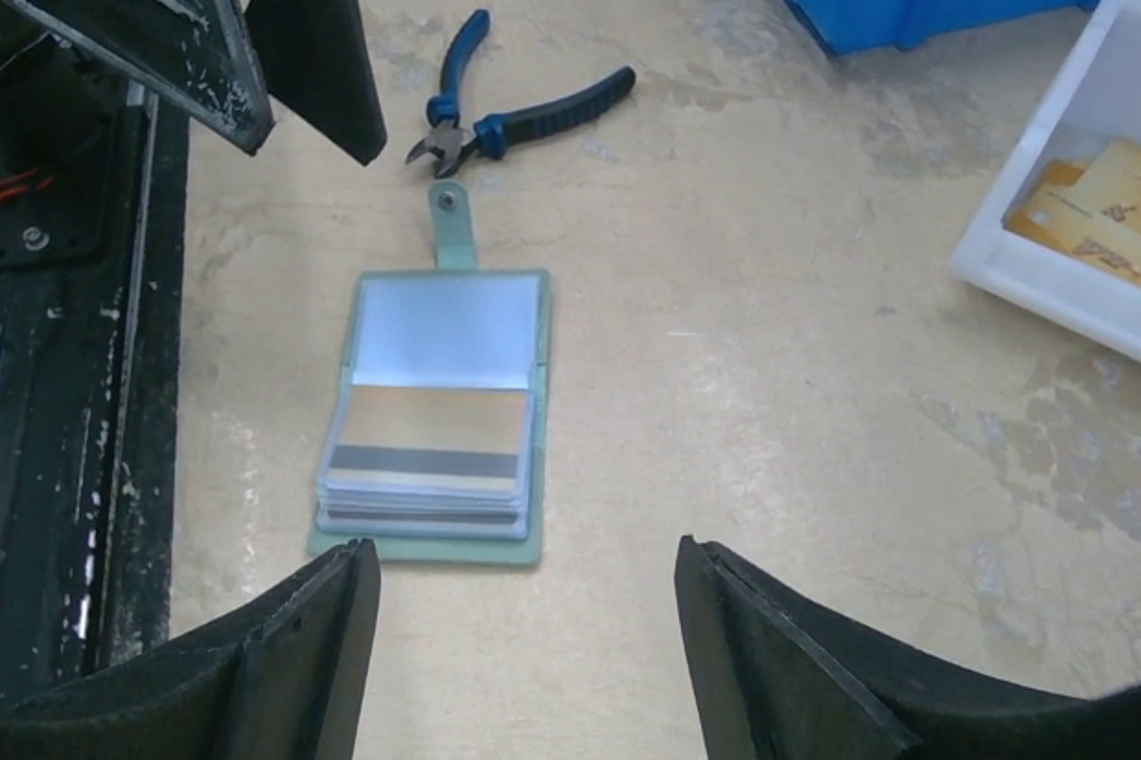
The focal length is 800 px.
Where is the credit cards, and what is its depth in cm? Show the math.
Location: (429, 464)
Endpoints: (327, 458), (529, 464)
Span in the image = √((529 − 327)² + (464 − 458)²) = 202 px
True span ≈ 9.3 cm
Distance = focal length × true span ÷ span in the image = 800 × 9.3 ÷ 202 = 36.8 cm
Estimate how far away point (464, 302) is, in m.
0.411
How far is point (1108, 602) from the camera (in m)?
0.338
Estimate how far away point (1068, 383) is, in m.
0.392
